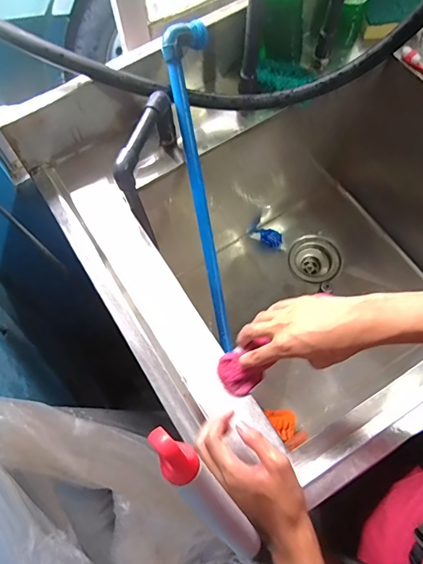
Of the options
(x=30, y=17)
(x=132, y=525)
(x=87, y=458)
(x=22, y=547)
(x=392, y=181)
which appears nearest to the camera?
(x=22, y=547)

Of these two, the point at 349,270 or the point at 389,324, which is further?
the point at 349,270

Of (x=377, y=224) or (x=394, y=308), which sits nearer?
(x=394, y=308)

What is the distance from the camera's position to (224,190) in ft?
3.696

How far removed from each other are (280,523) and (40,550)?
0.232 metres

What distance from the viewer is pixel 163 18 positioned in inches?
28.54

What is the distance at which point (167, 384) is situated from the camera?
511 millimetres

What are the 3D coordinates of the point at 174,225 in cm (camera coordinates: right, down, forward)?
(-6.5, -9.9, 73.8)

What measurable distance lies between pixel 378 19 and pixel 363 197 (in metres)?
0.372

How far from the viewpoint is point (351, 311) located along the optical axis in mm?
422

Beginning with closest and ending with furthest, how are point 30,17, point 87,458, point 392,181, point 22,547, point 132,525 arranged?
point 22,547, point 87,458, point 132,525, point 392,181, point 30,17

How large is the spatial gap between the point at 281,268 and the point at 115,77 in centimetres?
53.8

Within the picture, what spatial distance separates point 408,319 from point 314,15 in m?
0.574

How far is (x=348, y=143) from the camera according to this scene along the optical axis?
0.905 metres

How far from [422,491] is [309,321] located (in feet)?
0.686

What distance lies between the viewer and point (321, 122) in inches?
35.29

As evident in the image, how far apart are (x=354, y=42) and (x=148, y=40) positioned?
0.352 meters

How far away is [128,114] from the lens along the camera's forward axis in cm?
66.5

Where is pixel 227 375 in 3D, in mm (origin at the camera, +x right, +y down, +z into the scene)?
(20, 114, 510)

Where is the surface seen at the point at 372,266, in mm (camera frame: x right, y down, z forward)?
(362, -33, 959)

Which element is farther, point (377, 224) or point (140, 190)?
point (377, 224)

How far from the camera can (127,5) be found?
660mm

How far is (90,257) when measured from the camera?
58.4cm
